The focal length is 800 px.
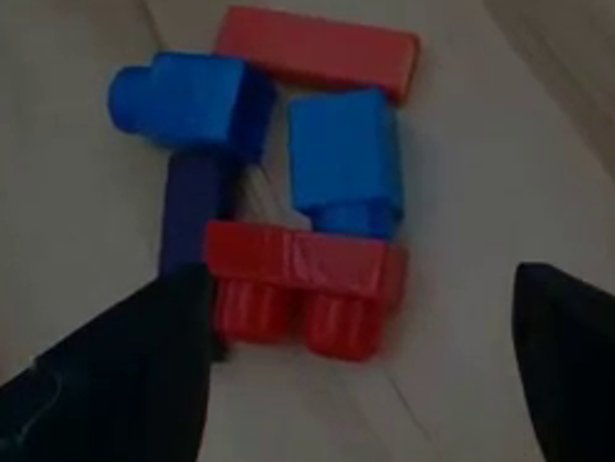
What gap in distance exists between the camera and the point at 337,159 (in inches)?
10.39

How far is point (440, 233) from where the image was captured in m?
0.28

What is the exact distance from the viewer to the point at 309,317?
264mm

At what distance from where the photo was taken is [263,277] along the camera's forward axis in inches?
10.44

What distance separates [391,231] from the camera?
0.27 m

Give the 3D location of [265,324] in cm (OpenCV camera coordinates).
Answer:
(-1.4, 3.1, 26.9)

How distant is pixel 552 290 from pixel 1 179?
0.981 ft

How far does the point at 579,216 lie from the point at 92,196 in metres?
0.19

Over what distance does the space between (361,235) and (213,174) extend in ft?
0.22

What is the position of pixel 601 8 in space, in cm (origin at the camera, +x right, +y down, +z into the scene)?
(10.3, -7.8, 27.7)

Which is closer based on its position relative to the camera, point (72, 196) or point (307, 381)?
point (307, 381)

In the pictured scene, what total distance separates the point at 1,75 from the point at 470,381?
24.3cm

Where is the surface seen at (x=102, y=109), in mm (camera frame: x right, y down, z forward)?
(-87, -51, 336)

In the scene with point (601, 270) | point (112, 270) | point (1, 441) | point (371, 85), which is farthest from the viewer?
point (112, 270)

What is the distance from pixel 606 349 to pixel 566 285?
1.7cm

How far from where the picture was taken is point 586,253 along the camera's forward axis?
0.27 meters

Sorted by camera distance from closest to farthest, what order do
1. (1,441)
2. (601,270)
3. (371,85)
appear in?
(1,441), (601,270), (371,85)

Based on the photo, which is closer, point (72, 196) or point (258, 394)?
point (258, 394)

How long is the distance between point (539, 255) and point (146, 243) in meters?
0.15

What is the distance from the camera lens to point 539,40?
0.926 feet

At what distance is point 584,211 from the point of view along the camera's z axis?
10.52 inches

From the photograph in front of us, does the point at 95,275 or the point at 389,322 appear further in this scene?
the point at 95,275

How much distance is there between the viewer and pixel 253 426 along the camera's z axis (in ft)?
0.95
